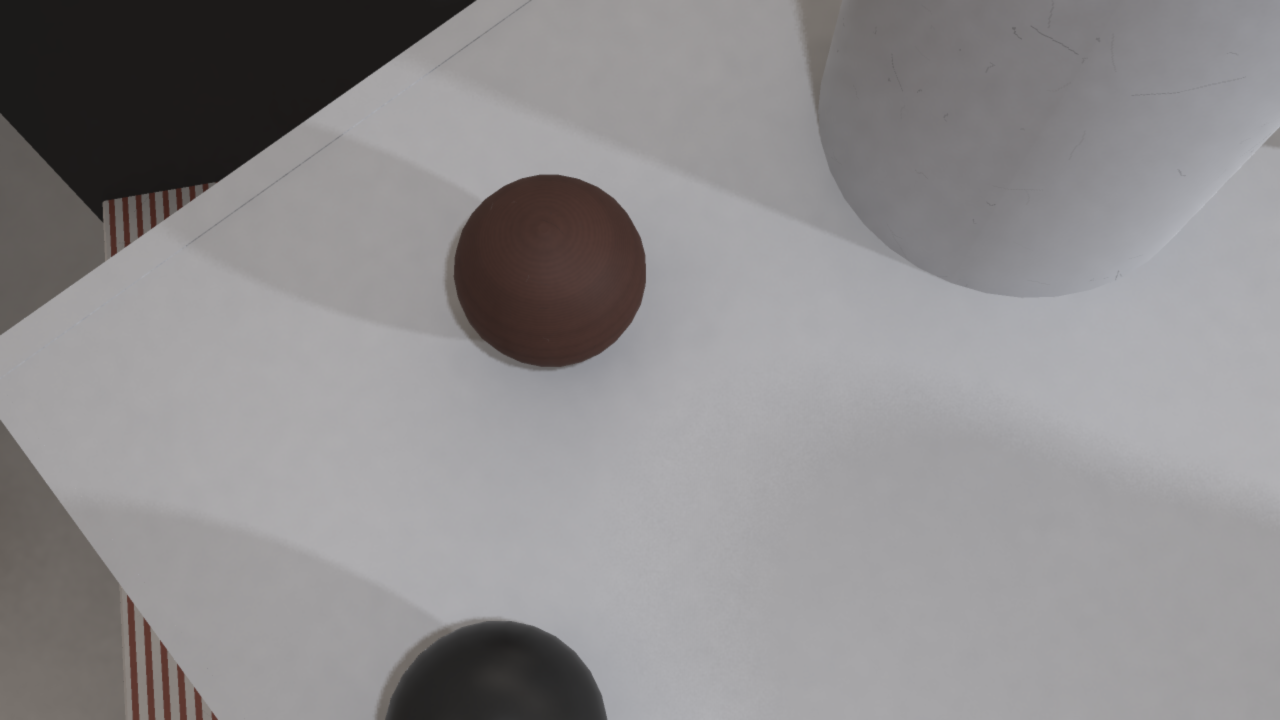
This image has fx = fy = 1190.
**Question:** Tell me the distance between the camera and the ball located at (550, 270).
**Answer:** ~228 millimetres.

**Question:** Please compute the straight-line distance between the spot at pixel (829, 633) and the spot at pixel (438, 459).
**Answer:** ~89 millimetres.

**Question:** Where along the depth axis is the spot at pixel (829, 633), counting from the camera?
**Answer:** ~242 millimetres.

**Question:** How far is the spot at pixel (438, 459) from me, looking through this camera?
**Answer:** ~254 millimetres.

